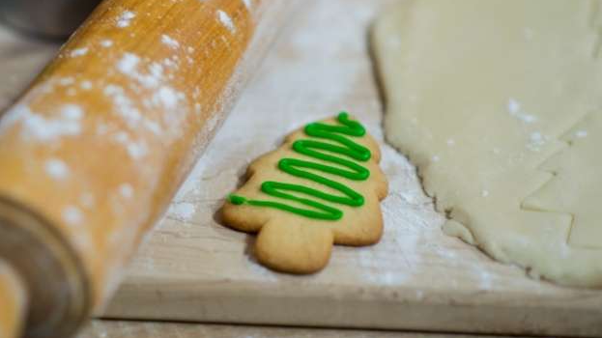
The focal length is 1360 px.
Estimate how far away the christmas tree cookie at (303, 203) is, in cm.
52.8
